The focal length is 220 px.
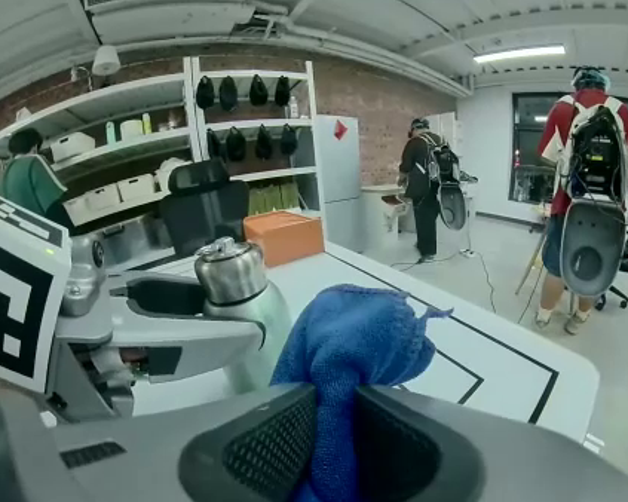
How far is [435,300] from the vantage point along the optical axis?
0.981 feet

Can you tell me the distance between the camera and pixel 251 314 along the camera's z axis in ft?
0.539

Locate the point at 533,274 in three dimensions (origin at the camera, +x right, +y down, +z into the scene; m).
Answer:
(2.247, 0.187, 1.677)

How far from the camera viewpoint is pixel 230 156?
5.705 feet

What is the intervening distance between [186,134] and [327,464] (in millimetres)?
2047

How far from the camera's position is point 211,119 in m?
2.087

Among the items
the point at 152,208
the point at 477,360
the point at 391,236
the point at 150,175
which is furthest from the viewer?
the point at 391,236

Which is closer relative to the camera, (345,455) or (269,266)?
(345,455)

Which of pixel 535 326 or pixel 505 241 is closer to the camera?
pixel 535 326

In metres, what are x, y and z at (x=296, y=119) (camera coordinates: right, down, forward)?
(-0.178, -1.196, 1.924)

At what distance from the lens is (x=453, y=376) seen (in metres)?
0.175

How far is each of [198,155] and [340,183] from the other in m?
1.388

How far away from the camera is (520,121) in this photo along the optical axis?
3.098m

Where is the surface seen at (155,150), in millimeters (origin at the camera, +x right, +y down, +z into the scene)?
(-1528, -976, 1882)

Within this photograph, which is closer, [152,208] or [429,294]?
[429,294]

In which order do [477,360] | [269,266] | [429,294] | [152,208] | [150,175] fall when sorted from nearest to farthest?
[477,360], [429,294], [269,266], [150,175], [152,208]

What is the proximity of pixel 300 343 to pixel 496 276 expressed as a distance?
2446 mm

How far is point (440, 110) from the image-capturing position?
3849 mm

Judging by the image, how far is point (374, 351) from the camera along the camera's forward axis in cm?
9.1

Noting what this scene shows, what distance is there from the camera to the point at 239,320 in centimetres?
14.7

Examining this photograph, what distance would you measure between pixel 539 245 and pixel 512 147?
12.007 feet

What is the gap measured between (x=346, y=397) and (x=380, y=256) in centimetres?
262.0

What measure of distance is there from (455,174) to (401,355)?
2312 mm
